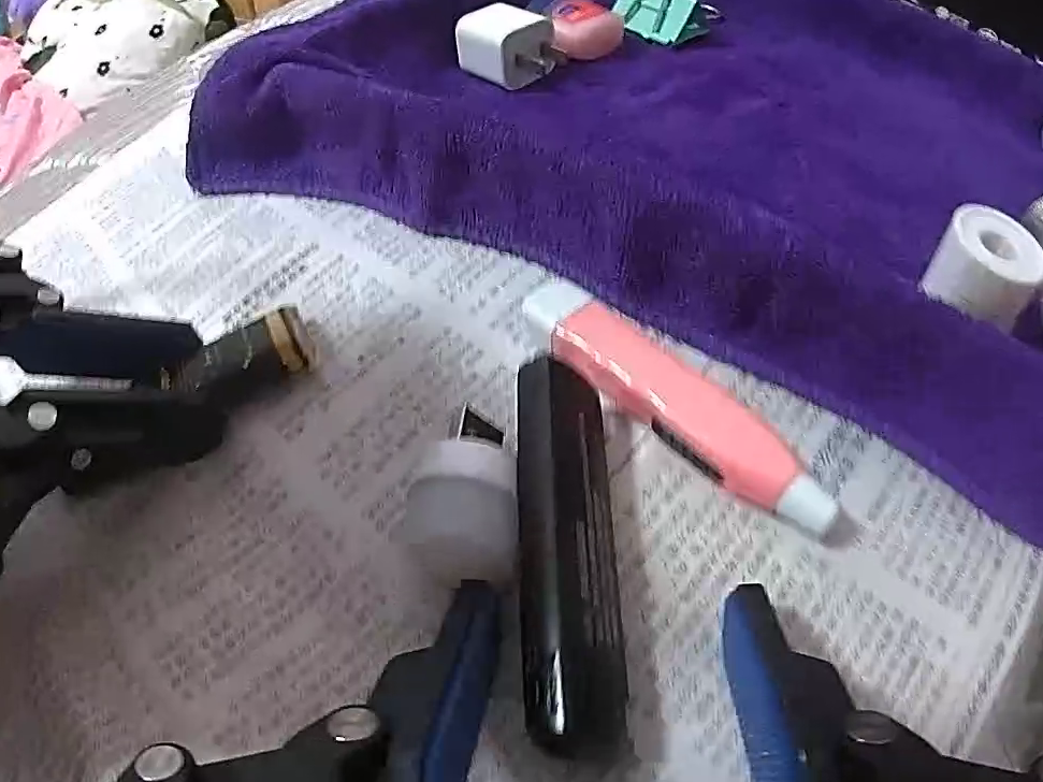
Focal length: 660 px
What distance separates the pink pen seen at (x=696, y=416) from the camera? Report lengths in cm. 13.7 centimeters or so.
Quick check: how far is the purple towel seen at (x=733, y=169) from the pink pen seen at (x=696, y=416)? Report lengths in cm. Around 10.4 centimeters.
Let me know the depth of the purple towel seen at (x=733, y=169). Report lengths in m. The camera is 0.198 meters from the purple towel seen at (x=733, y=169).
